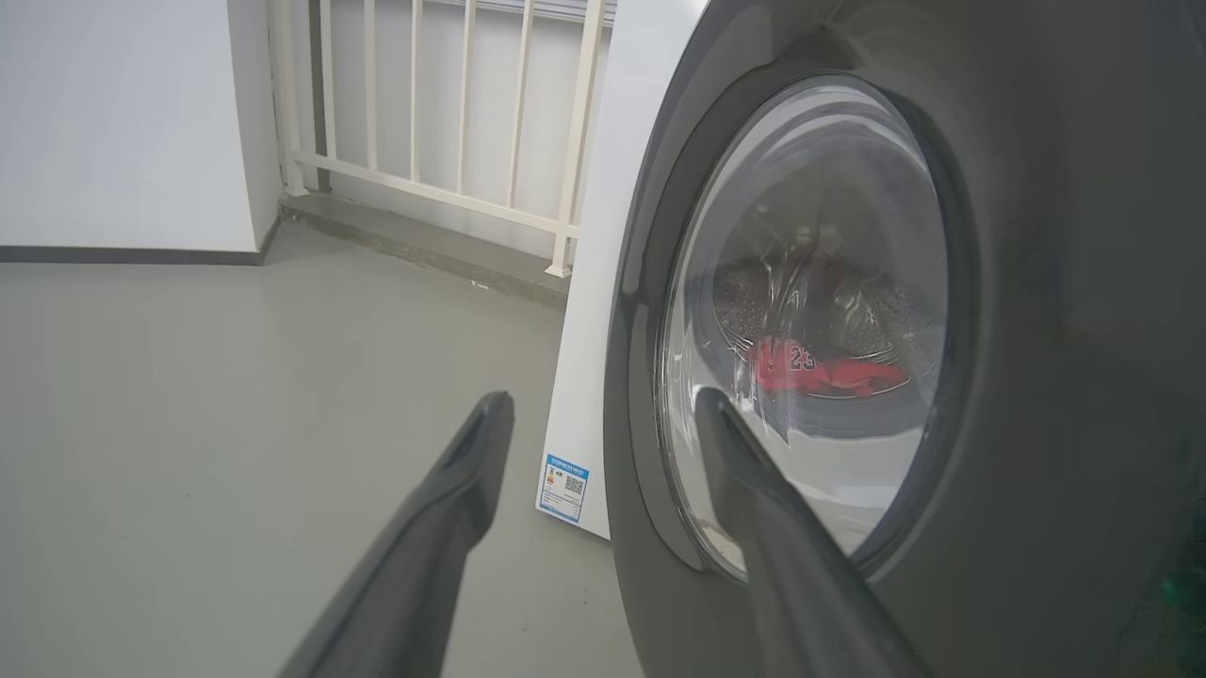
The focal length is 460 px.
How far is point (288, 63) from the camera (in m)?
1.41
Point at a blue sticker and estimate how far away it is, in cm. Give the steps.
Location: (564, 488)
Endpoints: (540, 484), (584, 493)
Size in the image = √((584 − 540)² + (493 − 484)²) = 45 px
True size ≈ 7.3 cm
Depth = focal length × true size ÷ size in the image = 460 × 7.3 ÷ 45 = 74.6 cm
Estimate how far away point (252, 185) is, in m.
1.35
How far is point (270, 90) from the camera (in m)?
1.41
